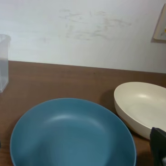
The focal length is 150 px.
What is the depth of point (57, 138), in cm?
29.6
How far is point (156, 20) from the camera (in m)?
0.534
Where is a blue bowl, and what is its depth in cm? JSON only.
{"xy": [72, 133], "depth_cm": 30.6}
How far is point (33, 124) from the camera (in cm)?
29.3
